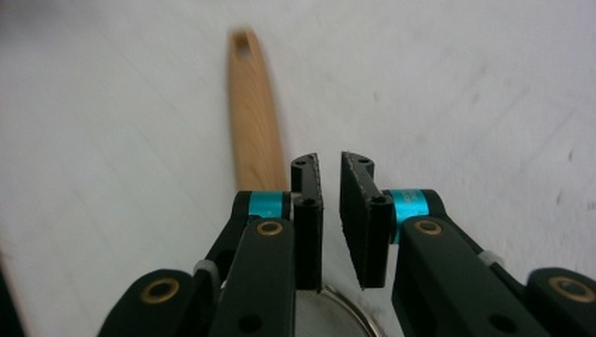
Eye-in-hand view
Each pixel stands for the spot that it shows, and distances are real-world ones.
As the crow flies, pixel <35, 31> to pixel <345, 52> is 0.261 metres.
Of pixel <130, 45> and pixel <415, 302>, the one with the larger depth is pixel <130, 45>.
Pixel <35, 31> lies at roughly 0.250 metres from the camera.
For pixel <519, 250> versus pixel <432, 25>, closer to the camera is pixel <519, 250>.
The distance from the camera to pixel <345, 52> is 0.163 metres.
